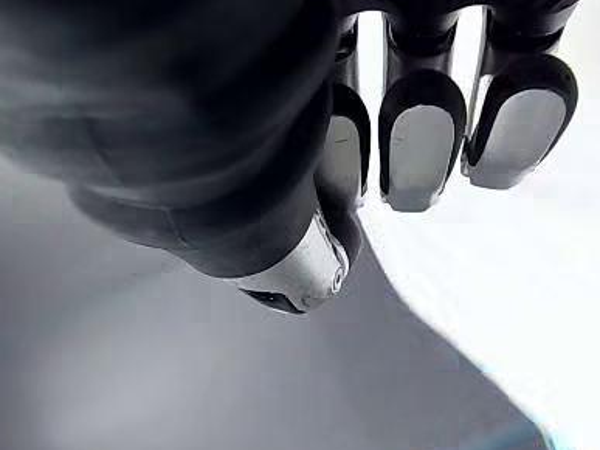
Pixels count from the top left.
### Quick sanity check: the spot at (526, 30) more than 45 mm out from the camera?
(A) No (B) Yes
B

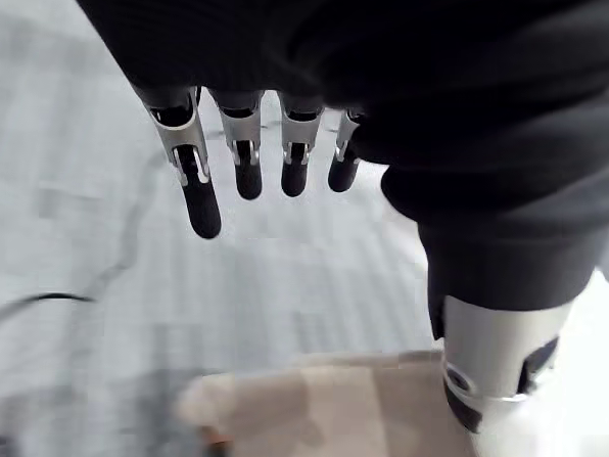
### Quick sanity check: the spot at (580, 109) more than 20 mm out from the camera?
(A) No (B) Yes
B

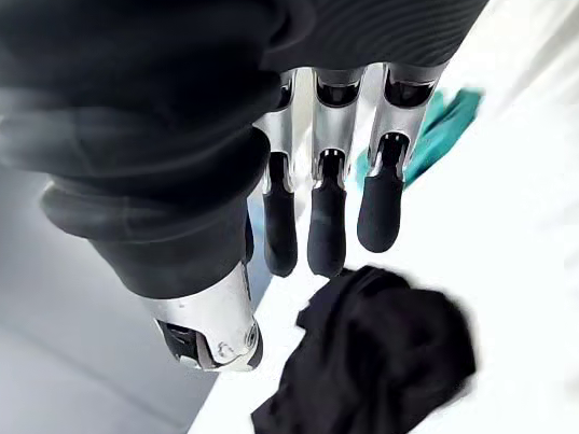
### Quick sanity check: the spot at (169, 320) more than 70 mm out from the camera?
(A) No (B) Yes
B

